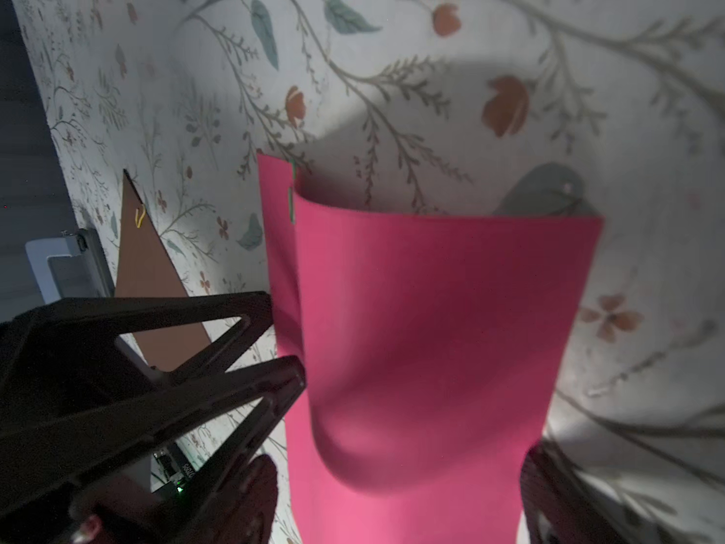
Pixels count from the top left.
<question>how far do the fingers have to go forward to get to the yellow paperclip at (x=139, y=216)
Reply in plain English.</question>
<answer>Approx. 18.5 centimeters.</answer>
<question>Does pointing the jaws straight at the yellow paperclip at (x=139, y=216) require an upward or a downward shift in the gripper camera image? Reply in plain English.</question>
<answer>In the picture, up.</answer>
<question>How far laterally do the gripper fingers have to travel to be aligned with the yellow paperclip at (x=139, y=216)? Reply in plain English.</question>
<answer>Should be 20.5 centimeters to the left.</answer>
